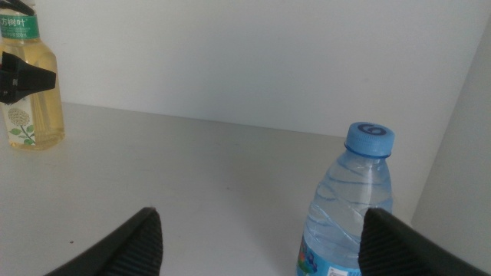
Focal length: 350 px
forward reach from the jaw tips to the blue cap at (x=370, y=137) (metres) ... 0.117
the blue cap at (x=370, y=137) L/R of the jaws ... right
